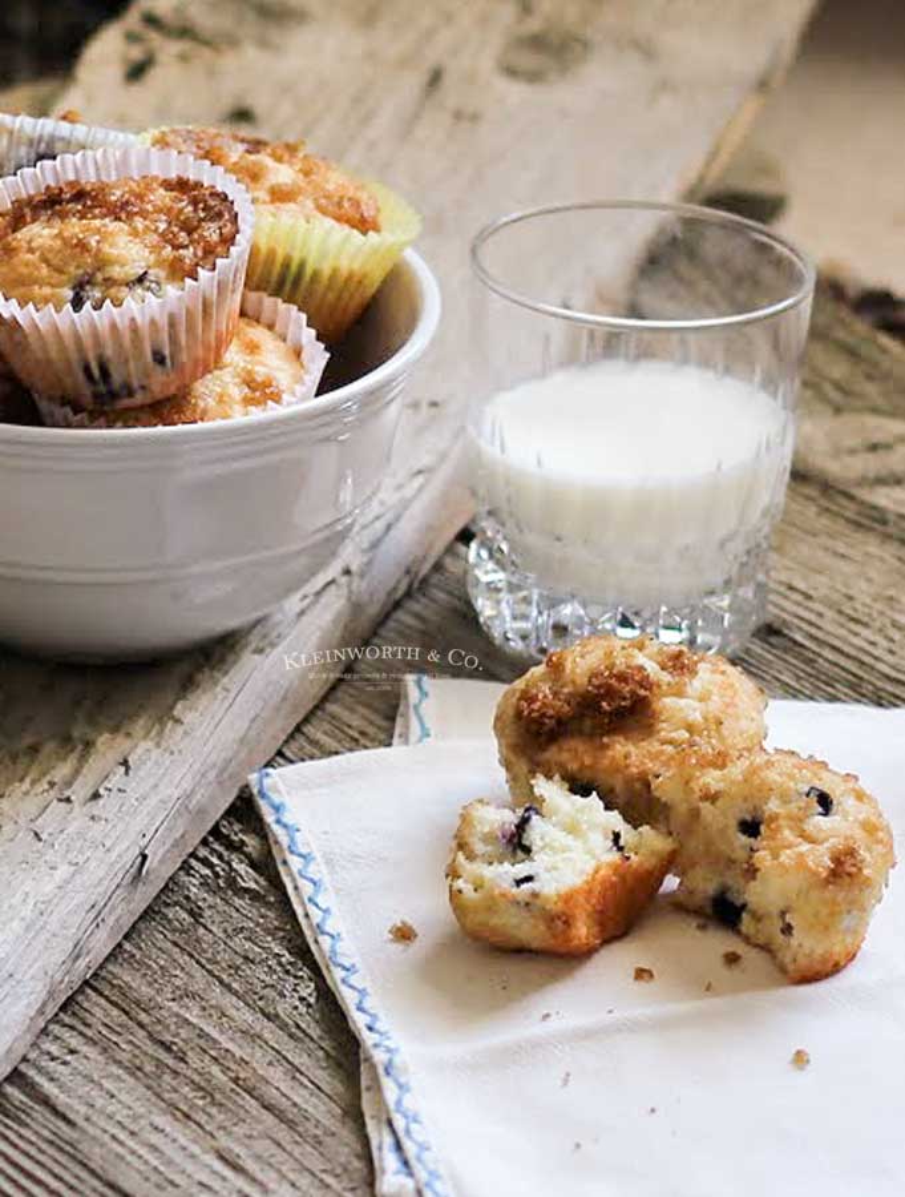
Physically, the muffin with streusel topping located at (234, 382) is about 2.5 inches in length.
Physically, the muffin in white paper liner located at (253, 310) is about 2.6 inches in length.
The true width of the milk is 3.1 inches.
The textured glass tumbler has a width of 3.2 inches.
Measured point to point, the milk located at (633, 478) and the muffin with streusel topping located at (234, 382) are 4.5 inches apart.
